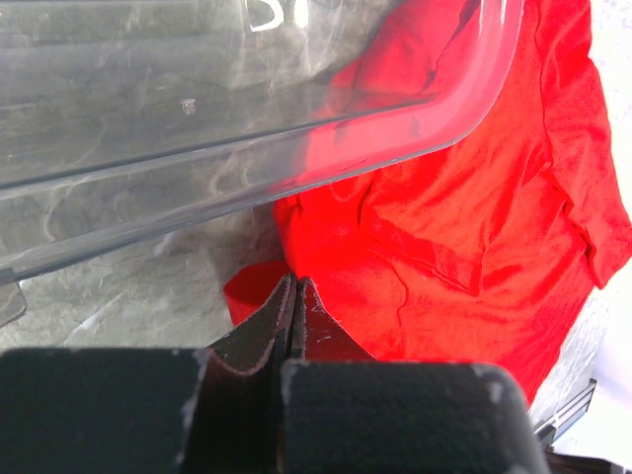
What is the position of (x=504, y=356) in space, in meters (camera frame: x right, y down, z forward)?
(0.217, 0.135, 0.440)

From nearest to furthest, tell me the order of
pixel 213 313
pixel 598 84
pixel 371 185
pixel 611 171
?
pixel 213 313
pixel 371 185
pixel 598 84
pixel 611 171

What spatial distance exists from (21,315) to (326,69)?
0.580 ft

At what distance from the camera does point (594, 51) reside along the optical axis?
1.219ft

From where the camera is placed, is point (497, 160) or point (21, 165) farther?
point (497, 160)

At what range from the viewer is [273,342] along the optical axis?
0.275 feet

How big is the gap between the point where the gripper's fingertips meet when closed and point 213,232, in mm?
63

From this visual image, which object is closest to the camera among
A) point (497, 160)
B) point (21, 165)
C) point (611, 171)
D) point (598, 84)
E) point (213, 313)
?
point (21, 165)

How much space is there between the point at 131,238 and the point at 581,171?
0.453 m

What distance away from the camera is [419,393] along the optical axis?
0.103ft

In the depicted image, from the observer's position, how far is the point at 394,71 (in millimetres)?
211

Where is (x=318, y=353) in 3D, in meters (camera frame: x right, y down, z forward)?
(0.001, 0.023, 0.078)

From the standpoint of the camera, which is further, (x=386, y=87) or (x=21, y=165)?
(x=386, y=87)

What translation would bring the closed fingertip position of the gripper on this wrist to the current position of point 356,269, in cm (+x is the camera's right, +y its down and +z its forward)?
(3.1, 0.0, 8.4)

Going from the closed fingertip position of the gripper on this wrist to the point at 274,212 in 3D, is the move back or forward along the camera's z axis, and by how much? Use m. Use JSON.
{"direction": "forward", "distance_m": 0.058}

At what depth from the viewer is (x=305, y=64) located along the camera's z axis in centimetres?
19.3

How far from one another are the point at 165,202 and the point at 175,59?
0.099 metres

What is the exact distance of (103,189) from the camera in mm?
81

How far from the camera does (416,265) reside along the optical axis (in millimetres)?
276

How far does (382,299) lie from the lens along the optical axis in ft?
0.845

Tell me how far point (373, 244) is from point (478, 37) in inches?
5.20

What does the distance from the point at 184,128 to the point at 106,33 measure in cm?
4.3

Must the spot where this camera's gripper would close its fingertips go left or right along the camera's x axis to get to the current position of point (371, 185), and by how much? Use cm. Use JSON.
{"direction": "right", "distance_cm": 3.9}

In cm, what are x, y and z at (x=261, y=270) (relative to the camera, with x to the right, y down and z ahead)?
(-2.9, 1.6, 20.9)

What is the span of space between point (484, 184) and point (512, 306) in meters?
0.178

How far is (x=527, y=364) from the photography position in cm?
49.3

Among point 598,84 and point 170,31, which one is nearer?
point 170,31
